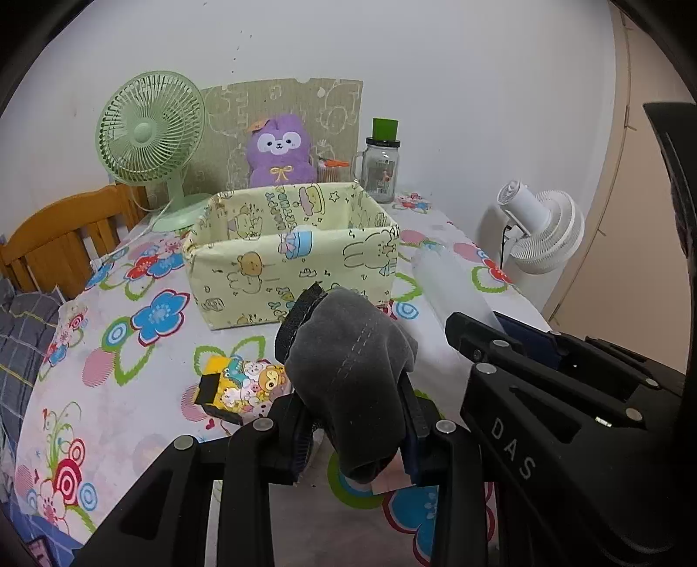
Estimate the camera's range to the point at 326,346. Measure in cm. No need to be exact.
The point at 326,346 sits 9 cm from the camera.

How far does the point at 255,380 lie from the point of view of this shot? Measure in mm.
The point at 255,380 sits 190 mm from the camera.

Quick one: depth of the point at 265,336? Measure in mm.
In this image, the depth of the point at 265,336 is roughly 254 mm.

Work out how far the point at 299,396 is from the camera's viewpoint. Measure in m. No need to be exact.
The z-distance from the camera to the point at 299,396 is 0.09 m.

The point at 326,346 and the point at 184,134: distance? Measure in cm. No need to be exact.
The point at 326,346 and the point at 184,134 sit about 46 cm from each other.

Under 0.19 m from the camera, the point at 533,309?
no

